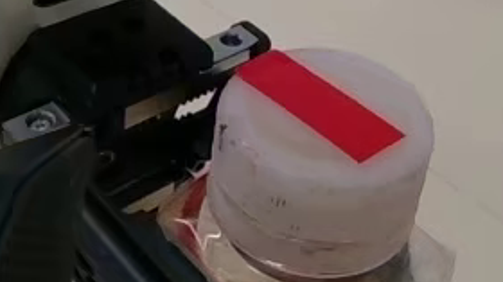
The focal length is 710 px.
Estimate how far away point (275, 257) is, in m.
0.129
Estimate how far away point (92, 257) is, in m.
0.154
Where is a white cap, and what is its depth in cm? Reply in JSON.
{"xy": [317, 214], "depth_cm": 12.2}
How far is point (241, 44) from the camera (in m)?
0.201
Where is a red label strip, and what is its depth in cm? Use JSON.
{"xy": [308, 97], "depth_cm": 13.3}
